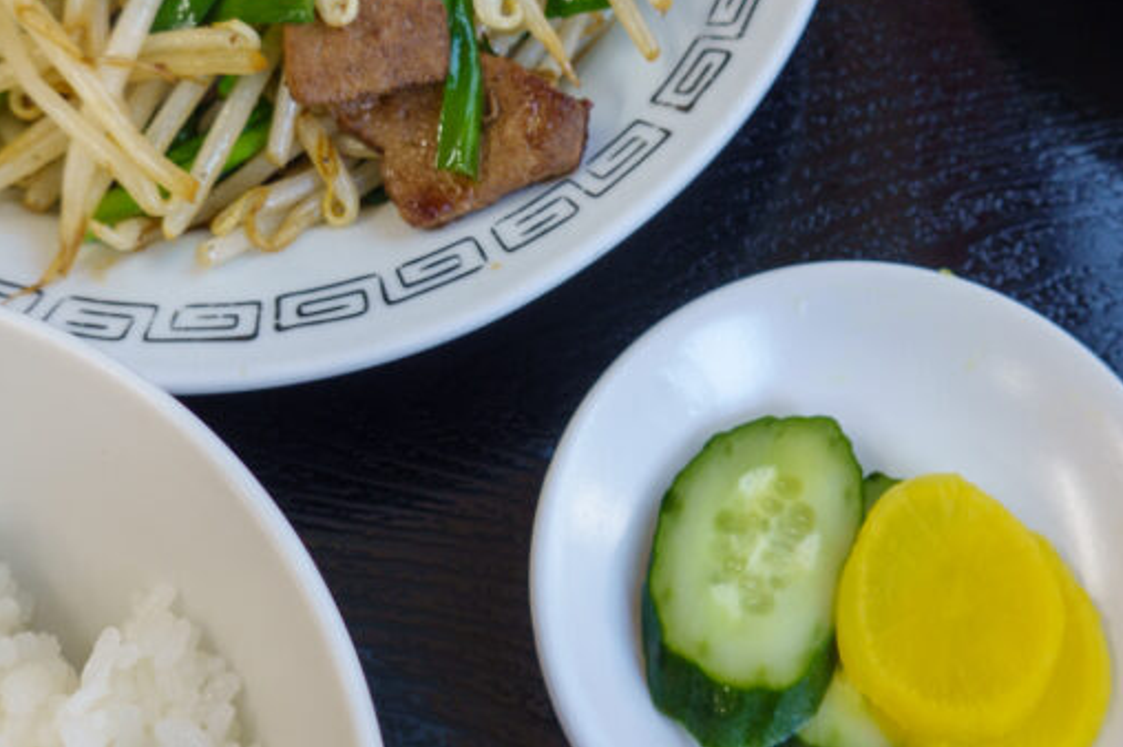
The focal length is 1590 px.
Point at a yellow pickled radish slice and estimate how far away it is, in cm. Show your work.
Pixel: (949, 611)
Edges: (927, 476), (969, 737)
Span in the image = √((969 - 927)² + (737 - 476)²) = 264 px
True span ≈ 3.3 cm
Depth = focal length · true span / span in the image = 1590 · 3.3 / 264 = 19.9 cm
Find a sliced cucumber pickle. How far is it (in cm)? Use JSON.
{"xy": [750, 580], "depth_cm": 20.0}
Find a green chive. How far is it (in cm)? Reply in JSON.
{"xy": [458, 16], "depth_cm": 24.3}
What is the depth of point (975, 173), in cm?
26.4
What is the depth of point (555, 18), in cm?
25.8
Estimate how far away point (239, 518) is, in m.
0.17
